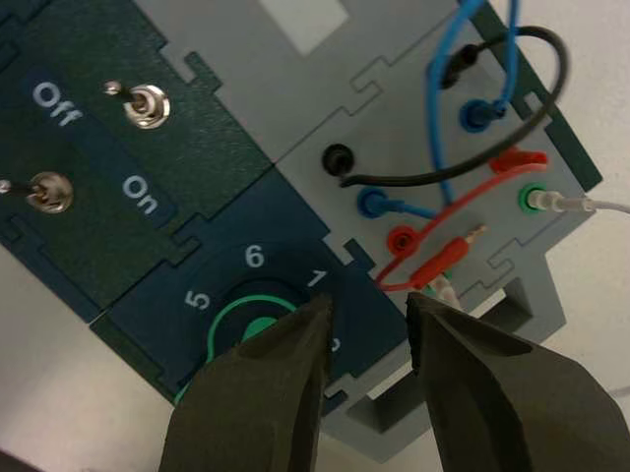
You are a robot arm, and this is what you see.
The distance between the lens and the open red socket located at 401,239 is 0.182 meters.
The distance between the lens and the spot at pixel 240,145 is 0.174 meters.
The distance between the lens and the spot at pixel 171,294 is 0.187 meters.
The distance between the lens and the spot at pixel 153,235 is 0.182 meters.
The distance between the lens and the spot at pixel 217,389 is 0.076 meters.
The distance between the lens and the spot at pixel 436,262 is 0.181 meters.
